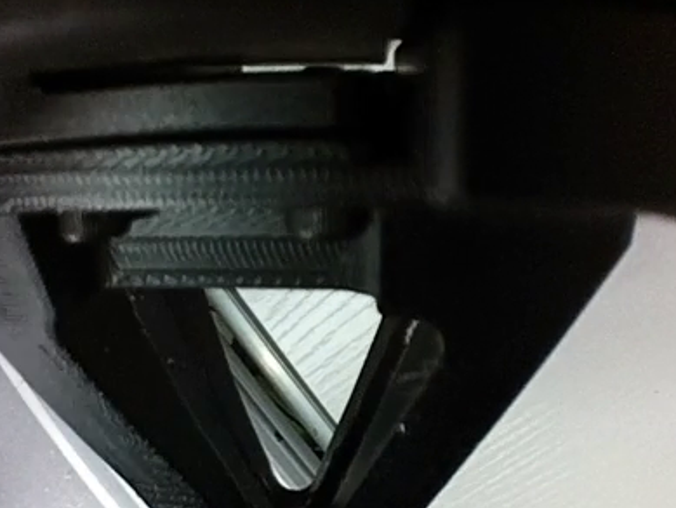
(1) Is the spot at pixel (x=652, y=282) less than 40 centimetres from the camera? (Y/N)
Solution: Y
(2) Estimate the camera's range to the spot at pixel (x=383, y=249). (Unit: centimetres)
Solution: 4.6 centimetres
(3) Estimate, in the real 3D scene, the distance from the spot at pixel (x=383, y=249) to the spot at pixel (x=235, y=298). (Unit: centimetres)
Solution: 17.8 centimetres
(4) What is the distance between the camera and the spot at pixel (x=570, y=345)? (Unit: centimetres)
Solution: 18.9 centimetres
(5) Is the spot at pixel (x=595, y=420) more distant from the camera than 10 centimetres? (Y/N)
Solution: Y
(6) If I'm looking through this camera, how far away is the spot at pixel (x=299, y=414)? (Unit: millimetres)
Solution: 218 millimetres
